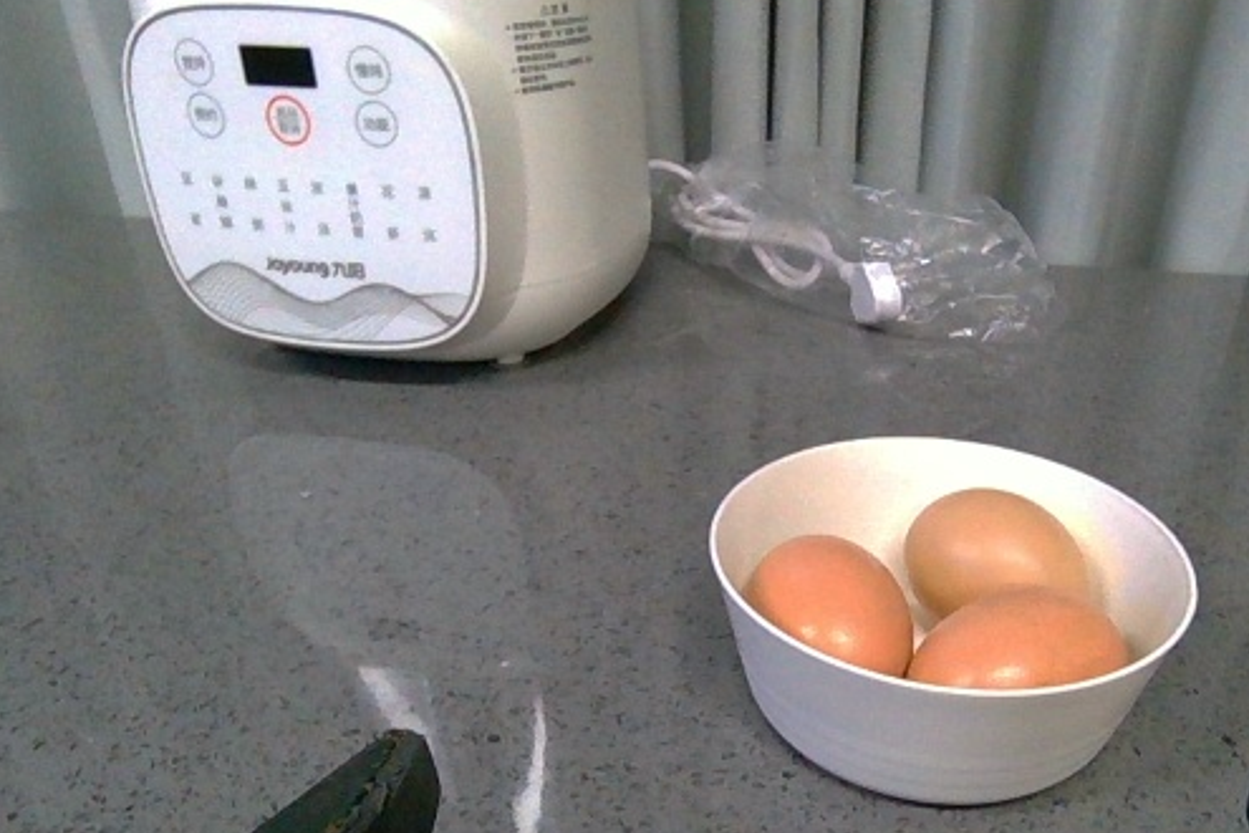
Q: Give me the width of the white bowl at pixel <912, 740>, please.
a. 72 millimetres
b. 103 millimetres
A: b
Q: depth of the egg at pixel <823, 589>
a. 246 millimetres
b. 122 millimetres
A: a
